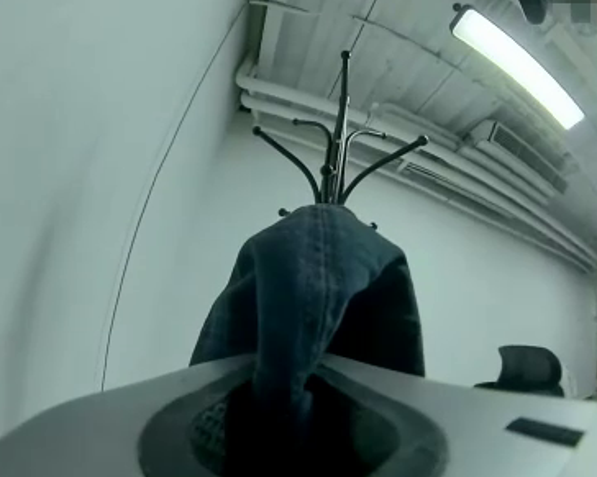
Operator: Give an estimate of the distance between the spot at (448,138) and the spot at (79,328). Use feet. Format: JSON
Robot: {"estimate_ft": 8.7}
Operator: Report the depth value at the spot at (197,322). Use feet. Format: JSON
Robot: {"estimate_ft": 4.8}
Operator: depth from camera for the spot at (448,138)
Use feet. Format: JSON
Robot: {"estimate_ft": 6.3}
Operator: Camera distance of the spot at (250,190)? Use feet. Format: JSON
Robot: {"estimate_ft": 5.9}
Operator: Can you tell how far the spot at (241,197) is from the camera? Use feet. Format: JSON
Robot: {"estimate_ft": 5.8}
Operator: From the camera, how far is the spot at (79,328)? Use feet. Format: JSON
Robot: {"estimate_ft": 1.9}
